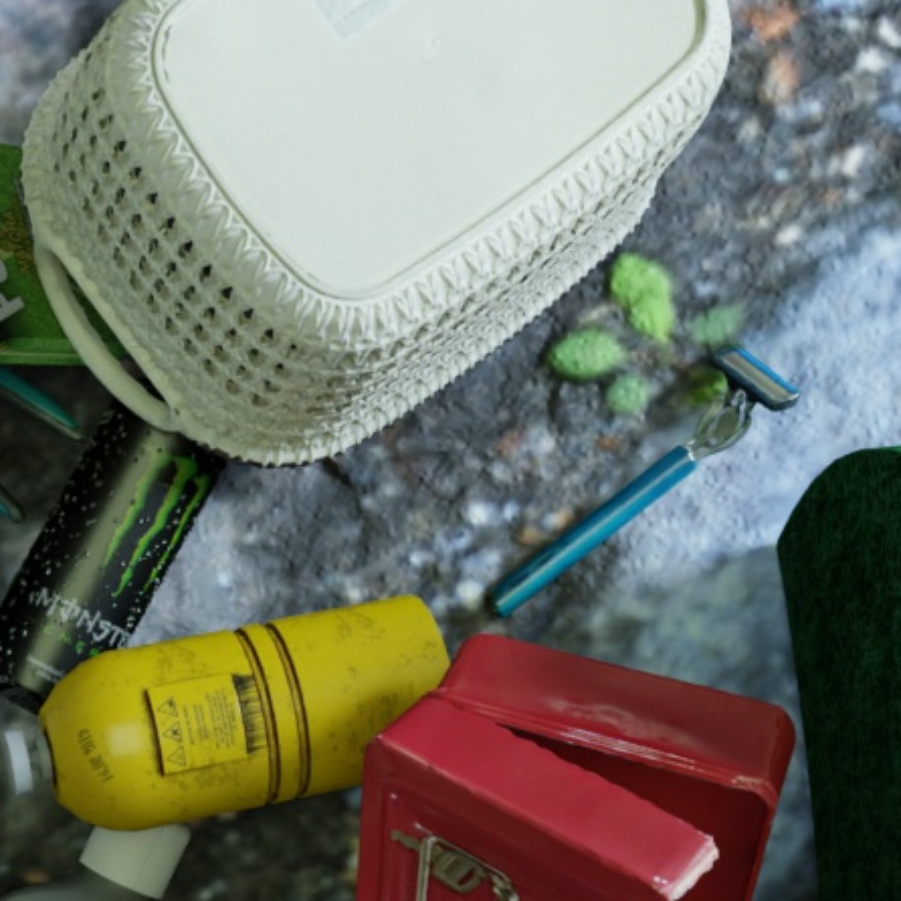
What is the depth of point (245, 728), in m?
0.666
